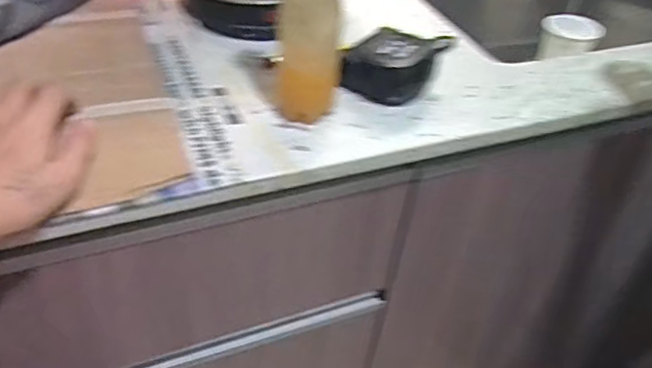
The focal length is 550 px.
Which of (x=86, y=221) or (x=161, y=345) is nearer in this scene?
(x=86, y=221)

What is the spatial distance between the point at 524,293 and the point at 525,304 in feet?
0.11

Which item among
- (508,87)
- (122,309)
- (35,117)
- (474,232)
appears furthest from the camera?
(474,232)

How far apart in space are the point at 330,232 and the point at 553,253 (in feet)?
1.29

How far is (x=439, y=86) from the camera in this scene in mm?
550

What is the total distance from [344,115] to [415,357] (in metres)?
0.45

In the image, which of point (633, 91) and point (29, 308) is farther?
point (633, 91)

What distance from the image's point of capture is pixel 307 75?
458 mm

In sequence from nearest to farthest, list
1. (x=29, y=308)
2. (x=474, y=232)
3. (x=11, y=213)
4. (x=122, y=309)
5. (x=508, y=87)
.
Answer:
1. (x=11, y=213)
2. (x=29, y=308)
3. (x=122, y=309)
4. (x=508, y=87)
5. (x=474, y=232)

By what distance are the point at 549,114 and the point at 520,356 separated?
0.59m

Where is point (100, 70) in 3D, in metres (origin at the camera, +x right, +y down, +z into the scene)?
(-0.204, -0.103, 0.500)

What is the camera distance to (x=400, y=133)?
48.6 centimetres

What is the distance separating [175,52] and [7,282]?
26.2 cm

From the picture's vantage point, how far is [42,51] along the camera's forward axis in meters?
0.51

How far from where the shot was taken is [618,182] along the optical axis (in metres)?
0.71

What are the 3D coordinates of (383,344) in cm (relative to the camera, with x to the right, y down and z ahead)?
(7.6, 21.2, 72.8)

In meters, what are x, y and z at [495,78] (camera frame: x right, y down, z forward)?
(0.176, -0.109, 0.572)

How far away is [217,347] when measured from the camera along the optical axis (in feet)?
1.88

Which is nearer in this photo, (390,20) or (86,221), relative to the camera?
(86,221)

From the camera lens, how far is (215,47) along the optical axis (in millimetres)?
566

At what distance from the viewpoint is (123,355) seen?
52.6 centimetres

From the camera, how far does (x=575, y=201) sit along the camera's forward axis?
0.69 m

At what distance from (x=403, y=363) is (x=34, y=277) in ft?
1.74
